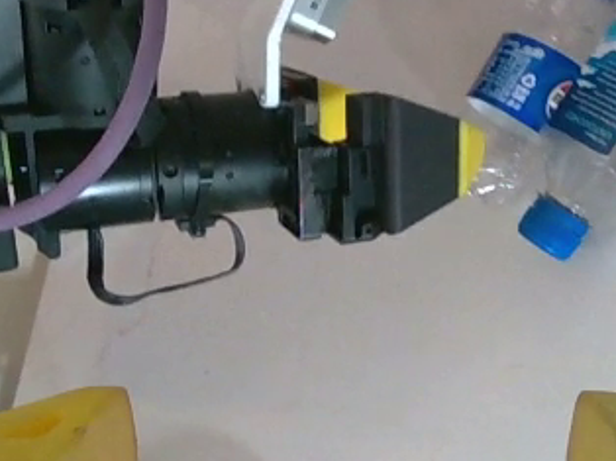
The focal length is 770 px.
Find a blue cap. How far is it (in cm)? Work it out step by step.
Pixel: (552, 228)
Opposite edges: (529, 211), (578, 244)
Span in the image = √((578 - 529)² + (244 - 211)²) = 59 px
True span ≈ 2.8 cm
Depth = focal length × true span / span in the image = 770 × 2.8 / 59 = 36.5 cm
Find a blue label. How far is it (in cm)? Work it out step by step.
Pixel: (526, 77)
Opposite edges: (506, 115), (544, 44)
Span in the image = √((544 - 506)² + (115 - 44)²) = 81 px
True span ≈ 4.2 cm
Depth = focal length × true span / span in the image = 770 × 4.2 / 81 = 39.9 cm
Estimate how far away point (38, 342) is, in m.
0.779
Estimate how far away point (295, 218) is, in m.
0.340
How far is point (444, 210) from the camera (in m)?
0.475
